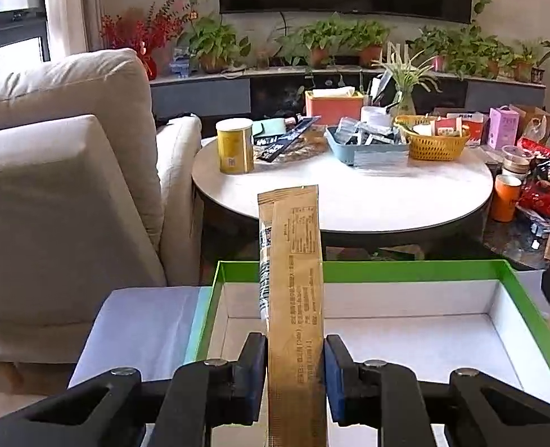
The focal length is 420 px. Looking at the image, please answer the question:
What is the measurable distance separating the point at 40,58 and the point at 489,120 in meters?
2.655

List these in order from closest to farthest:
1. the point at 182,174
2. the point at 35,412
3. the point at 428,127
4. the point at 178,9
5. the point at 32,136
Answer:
the point at 35,412, the point at 32,136, the point at 182,174, the point at 428,127, the point at 178,9

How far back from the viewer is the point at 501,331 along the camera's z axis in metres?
0.359

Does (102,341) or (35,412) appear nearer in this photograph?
(35,412)

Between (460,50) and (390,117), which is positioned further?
(460,50)

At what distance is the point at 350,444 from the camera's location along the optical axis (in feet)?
0.919

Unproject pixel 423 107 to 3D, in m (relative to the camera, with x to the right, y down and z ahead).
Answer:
(0.917, -0.729, 2.440)

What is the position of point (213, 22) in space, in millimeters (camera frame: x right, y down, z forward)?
(-361, -1169, 2230)

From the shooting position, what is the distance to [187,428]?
70 millimetres

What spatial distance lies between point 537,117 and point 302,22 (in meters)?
1.609

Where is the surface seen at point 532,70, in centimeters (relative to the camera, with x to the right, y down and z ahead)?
(174.4, -107.4, 235.1)

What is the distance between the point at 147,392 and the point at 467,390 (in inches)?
2.92

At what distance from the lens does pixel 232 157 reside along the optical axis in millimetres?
979

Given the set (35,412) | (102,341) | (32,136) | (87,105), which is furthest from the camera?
(87,105)

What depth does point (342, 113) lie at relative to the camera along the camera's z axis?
123.9 centimetres

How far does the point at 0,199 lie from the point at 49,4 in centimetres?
190.0

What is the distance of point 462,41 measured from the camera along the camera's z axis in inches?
90.87

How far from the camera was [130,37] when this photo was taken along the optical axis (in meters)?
2.209

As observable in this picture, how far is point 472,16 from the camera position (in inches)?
90.55

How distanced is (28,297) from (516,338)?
0.812 meters

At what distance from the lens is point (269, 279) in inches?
5.52

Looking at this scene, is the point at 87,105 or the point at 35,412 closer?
the point at 35,412

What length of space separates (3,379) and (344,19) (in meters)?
2.458
